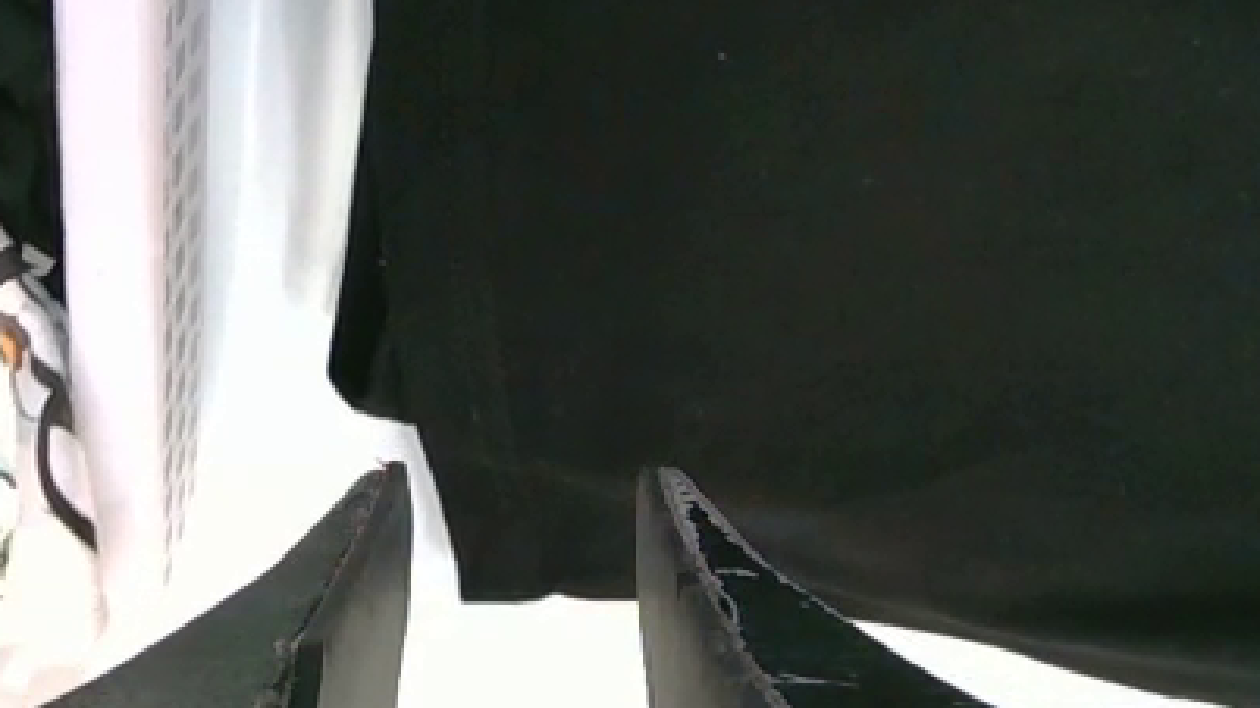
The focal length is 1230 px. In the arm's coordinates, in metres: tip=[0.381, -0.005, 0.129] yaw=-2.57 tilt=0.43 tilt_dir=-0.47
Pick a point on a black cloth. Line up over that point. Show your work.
Black cloth: at (1070, 292)
Going straight down, the gripper lands at: (646, 178)
Error right in the picture: about 0.083 m
Error up in the picture: about -0.018 m
Picture right, in the arm's axes = (cos(yaw), sin(yaw)) = (cos(-2.57), sin(-2.57)) = (-0.841, -0.541)
Picture up, in the arm's axes = (-sin(yaw), cos(yaw)) = (0.541, -0.841)
Move = error right * picture right + error up * picture up = 0.083 * (-0.841, -0.541) + (-0.018) * (0.541, -0.841) = (-0.080, -0.030) m
Goal = tip + move = (0.381, -0.005) + (-0.080, -0.030) = (0.301, -0.035) m
Distance to move = sqrt((-0.080)^2 + (-0.030)^2) = 0.085 m
Already lined up (within 0.02 m)? 0.085 >= 0.02, so no
